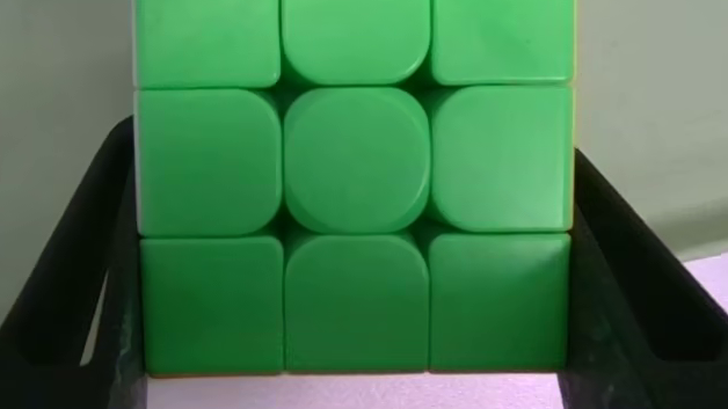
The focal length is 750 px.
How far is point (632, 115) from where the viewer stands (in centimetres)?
18.8

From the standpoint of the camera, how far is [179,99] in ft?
0.297

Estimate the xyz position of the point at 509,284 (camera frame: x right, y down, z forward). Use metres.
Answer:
(0.018, 0.010, 0.098)

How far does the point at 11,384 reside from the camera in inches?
2.73

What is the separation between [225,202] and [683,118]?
0.137 metres

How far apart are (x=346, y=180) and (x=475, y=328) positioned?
25 mm

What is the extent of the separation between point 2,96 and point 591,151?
13.9 cm

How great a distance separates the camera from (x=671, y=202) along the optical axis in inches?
7.56

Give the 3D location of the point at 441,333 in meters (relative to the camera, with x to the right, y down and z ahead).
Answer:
(0.009, 0.016, 0.098)

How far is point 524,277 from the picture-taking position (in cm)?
9.8

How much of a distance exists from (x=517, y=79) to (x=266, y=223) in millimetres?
36

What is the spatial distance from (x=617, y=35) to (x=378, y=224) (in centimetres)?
11.5

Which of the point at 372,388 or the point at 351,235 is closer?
the point at 351,235

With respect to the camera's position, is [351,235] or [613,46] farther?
[613,46]

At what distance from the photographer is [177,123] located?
3.58 inches

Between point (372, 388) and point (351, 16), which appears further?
point (372, 388)

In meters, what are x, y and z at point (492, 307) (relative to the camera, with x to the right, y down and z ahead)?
(0.016, 0.013, 0.098)

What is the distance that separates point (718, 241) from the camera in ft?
0.627

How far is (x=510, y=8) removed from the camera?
0.094 m

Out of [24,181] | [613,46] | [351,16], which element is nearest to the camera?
[351,16]

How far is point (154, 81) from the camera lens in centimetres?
9.0

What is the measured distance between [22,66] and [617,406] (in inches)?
5.46

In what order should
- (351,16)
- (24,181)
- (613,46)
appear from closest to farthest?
(351,16) < (24,181) < (613,46)
